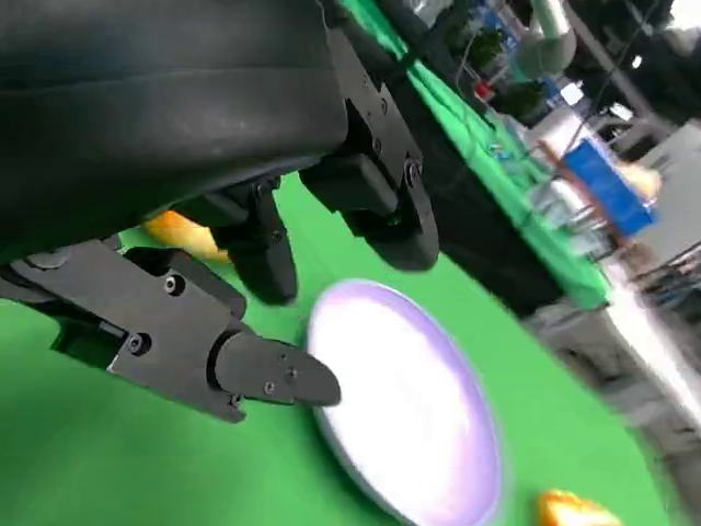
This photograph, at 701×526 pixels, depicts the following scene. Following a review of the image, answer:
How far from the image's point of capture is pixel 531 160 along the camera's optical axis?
128.1 centimetres

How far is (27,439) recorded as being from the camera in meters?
0.16

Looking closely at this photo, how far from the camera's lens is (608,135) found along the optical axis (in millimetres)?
5067

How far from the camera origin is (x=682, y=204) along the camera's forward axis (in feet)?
3.95

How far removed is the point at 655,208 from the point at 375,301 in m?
1.26

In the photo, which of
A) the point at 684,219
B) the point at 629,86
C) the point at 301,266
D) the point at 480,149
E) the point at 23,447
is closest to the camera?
the point at 23,447

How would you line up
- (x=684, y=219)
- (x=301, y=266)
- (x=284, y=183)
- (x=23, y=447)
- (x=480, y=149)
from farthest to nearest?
(x=684, y=219) > (x=480, y=149) > (x=284, y=183) > (x=301, y=266) > (x=23, y=447)

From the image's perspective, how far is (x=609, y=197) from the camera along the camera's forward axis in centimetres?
94.0

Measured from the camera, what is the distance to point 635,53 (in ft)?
16.01

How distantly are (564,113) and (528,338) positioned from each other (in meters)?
1.40

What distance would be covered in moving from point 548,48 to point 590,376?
2.42 metres

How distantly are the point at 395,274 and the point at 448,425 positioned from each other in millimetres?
180

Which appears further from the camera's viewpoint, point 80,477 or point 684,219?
point 684,219

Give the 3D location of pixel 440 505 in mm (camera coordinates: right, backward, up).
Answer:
(58, -292, -165)

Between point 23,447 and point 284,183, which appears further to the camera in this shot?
point 284,183

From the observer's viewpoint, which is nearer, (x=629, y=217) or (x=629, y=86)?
(x=629, y=217)

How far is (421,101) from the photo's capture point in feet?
2.67

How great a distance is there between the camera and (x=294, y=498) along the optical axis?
0.23 meters

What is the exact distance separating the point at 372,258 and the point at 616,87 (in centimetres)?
587.0

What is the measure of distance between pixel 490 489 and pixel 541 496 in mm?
97

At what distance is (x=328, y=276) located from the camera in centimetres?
38.4

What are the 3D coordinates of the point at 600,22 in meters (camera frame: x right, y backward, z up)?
(2.693, -4.700, 2.681)

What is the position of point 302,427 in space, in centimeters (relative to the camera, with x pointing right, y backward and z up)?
(-3.2, -26.0, -9.9)
